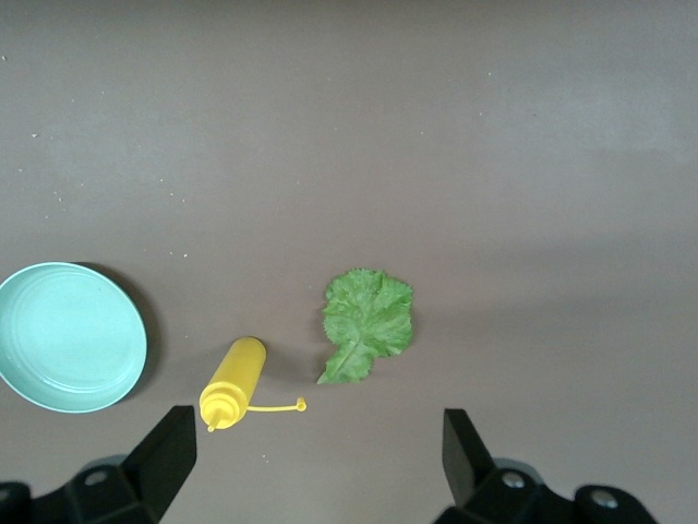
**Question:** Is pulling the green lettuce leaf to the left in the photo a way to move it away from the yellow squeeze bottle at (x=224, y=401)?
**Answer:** no

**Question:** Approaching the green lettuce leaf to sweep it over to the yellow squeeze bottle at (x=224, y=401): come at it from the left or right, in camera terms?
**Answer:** right

